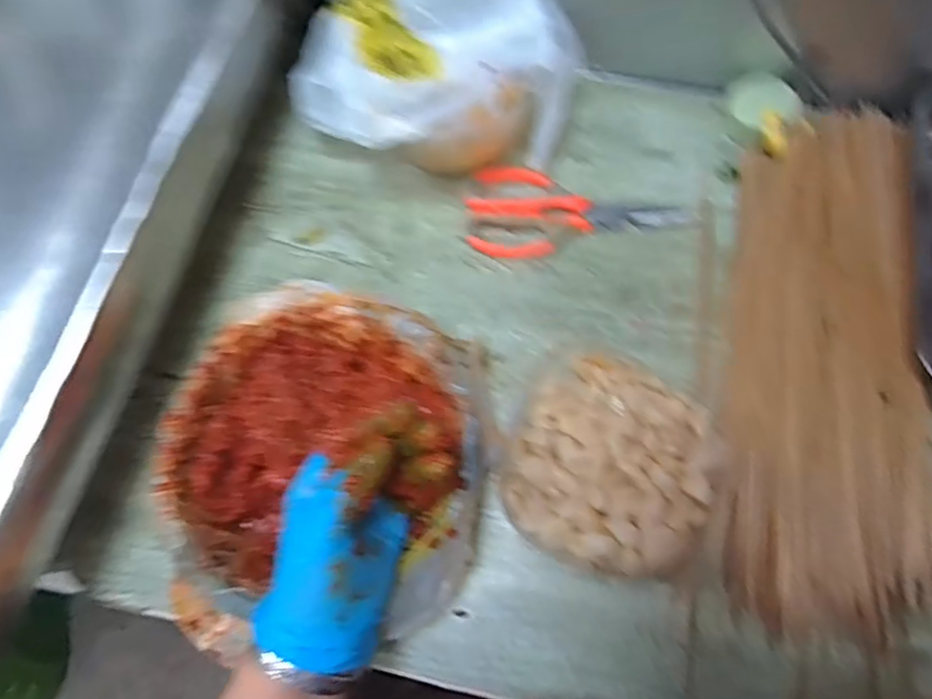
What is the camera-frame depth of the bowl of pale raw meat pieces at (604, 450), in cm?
40.8
